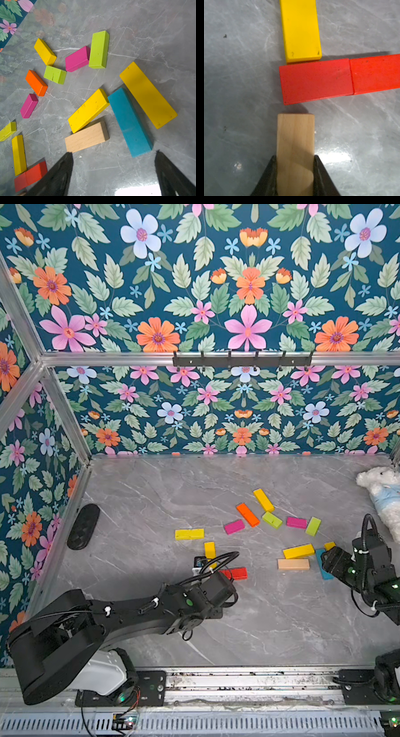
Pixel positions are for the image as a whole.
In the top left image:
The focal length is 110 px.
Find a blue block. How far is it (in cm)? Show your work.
Location: (129, 122)
Edges: (119, 126), (139, 118)
Span in the image = sqrt((139 - 119)**2 + (126 - 118)**2) = 22 px
True span ~ 3.0 cm
Depth = focal length * true span / span in the image = 110 * 3.0 / 22 = 15.0 cm
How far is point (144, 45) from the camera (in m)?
0.17
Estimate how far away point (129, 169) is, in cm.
16.2
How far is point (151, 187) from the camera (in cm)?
14.6
